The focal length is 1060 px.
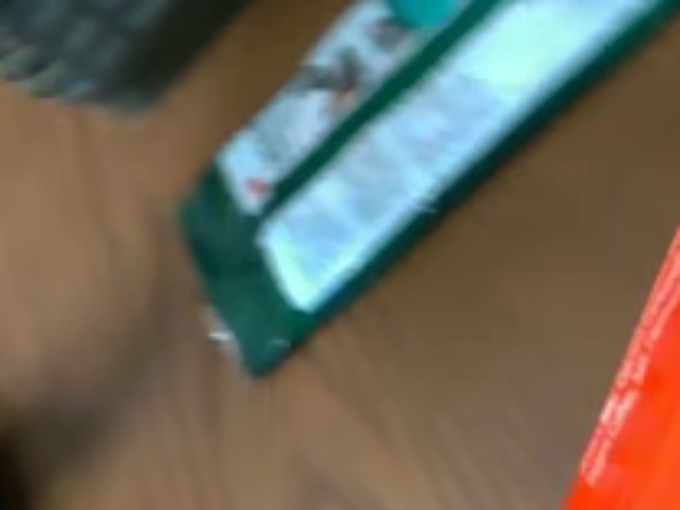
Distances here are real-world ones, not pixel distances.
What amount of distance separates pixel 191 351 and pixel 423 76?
0.547ft

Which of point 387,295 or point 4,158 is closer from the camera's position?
point 387,295

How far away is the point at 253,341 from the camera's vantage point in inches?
19.09

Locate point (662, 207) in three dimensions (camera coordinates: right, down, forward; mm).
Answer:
(109, -15, 408)

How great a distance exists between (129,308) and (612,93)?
0.860 ft

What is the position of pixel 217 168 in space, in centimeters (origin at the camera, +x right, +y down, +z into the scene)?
(-6.5, -4.5, 55.5)

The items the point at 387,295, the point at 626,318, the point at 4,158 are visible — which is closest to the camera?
the point at 626,318

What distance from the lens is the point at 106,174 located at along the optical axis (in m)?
0.64

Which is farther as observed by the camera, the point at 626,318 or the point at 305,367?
the point at 305,367

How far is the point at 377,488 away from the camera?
0.42m

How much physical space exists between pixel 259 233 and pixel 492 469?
0.17 meters

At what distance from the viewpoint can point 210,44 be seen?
2.088ft

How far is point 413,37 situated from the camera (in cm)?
50.0

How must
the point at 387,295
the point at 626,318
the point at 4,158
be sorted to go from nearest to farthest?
the point at 626,318 → the point at 387,295 → the point at 4,158

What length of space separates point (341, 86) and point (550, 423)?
0.651ft

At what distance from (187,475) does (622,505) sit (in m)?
0.42

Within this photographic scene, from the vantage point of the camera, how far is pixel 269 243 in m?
0.50

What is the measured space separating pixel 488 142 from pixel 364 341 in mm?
94

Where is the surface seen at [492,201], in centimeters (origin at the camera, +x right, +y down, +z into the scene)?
(5.8, -2.1, 45.6)

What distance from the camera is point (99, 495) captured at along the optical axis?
0.51 meters

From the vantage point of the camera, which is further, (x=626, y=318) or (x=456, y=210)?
(x=456, y=210)

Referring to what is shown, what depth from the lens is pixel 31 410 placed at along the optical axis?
579 millimetres

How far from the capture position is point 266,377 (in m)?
0.48
